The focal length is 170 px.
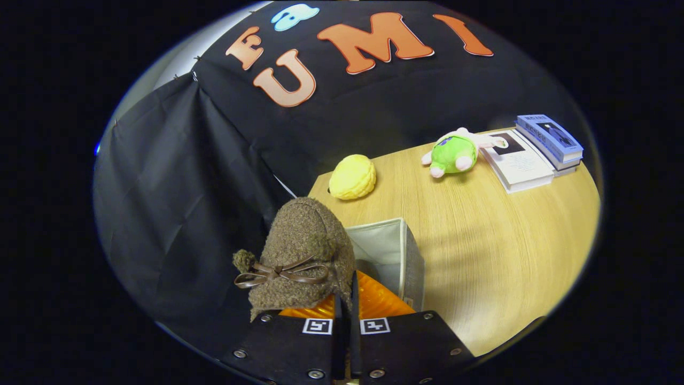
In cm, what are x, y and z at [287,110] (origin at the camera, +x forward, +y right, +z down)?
(69.8, -28.5, -48.2)

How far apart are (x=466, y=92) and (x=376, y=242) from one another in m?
0.703

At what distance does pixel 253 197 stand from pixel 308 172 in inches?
13.77

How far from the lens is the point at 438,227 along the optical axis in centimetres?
35.1

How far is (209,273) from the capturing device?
59.1cm

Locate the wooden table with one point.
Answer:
(496, 256)

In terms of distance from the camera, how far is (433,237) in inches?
13.40

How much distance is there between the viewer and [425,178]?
0.489m

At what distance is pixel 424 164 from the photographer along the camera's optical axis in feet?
1.733

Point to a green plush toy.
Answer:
(453, 153)

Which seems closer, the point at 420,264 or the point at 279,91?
the point at 420,264

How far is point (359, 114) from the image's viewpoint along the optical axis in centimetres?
64.9

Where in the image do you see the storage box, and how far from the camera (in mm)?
(392, 256), 285 mm

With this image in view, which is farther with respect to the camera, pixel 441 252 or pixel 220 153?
pixel 220 153

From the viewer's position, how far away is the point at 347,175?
1.741 ft

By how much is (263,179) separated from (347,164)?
57.3 centimetres

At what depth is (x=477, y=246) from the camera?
265 mm

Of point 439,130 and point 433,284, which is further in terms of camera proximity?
point 439,130

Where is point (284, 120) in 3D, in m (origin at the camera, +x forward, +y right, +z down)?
(0.737, -0.307, -0.446)

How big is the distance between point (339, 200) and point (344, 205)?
48 millimetres

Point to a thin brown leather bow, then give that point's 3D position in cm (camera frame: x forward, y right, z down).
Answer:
[280, 274], at (10.9, -4.8, 6.1)
